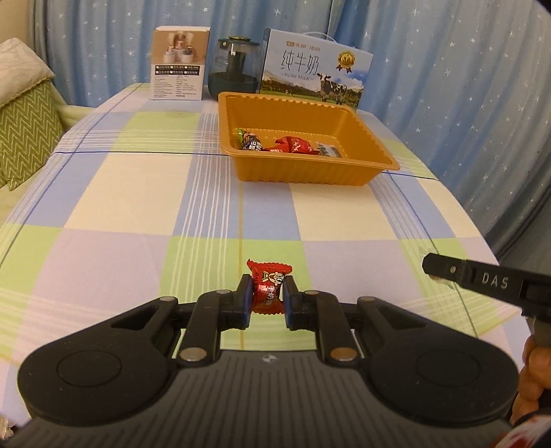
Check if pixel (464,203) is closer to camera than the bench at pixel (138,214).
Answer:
no
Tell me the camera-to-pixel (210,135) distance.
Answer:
44.7 cm
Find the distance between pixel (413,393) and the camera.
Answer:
4.1 cm
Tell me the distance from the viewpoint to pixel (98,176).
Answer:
31.6 cm
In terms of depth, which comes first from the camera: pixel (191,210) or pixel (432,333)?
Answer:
pixel (432,333)
